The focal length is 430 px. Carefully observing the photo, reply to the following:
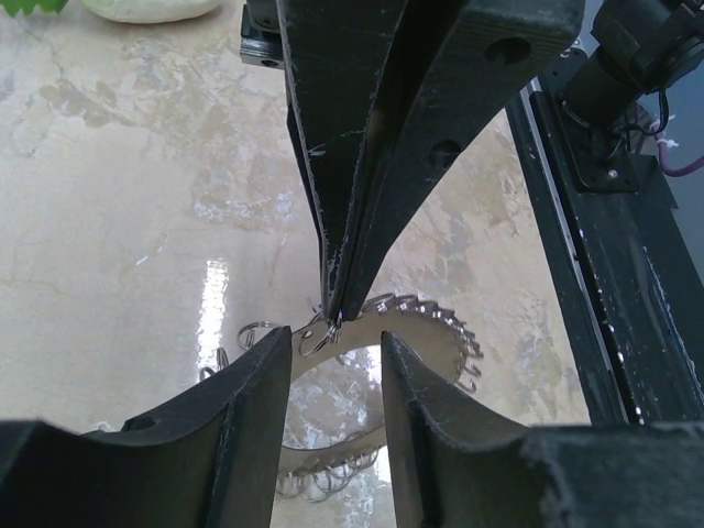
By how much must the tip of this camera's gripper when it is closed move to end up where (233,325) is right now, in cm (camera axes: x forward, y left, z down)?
(14.0, 7.6, 1.4)

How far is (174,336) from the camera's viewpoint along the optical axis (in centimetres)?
27.6

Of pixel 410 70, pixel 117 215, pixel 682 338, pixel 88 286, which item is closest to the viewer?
pixel 410 70

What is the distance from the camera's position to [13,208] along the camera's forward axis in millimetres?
287

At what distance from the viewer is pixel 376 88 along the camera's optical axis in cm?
8.8

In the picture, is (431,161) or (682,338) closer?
(431,161)

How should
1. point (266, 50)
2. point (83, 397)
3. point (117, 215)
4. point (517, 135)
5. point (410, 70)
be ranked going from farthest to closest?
point (517, 135)
point (117, 215)
point (83, 397)
point (266, 50)
point (410, 70)

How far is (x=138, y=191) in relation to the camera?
31.2cm

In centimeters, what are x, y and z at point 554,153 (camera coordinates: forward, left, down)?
(42.8, -19.7, -11.5)

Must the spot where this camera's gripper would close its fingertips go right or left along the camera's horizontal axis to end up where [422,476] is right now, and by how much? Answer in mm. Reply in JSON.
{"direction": "right", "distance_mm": 18}

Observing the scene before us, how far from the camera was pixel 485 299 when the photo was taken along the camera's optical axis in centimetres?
34.1

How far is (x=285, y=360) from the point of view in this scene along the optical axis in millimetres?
130

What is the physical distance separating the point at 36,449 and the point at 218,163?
33.0cm

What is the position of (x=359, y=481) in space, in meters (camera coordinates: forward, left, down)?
(0.265, 0.000, 0.133)

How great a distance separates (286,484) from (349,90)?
9.42 inches

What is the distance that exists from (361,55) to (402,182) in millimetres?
38

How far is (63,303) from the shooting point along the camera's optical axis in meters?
0.269

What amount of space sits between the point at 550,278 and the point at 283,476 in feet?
0.862

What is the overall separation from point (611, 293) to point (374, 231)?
1.061 feet

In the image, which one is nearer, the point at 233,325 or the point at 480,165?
the point at 233,325

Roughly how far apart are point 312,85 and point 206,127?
0.296m

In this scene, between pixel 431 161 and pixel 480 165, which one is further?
pixel 480 165

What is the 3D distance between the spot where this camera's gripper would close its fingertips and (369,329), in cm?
4.2

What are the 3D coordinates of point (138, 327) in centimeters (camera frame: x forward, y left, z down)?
(27.4, 14.2, 3.8)

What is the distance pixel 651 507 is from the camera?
0.030 m

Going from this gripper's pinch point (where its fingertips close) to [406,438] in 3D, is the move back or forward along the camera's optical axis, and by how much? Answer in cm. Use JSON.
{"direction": "back", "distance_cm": 6.8}

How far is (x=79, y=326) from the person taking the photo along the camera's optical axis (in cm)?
26.6
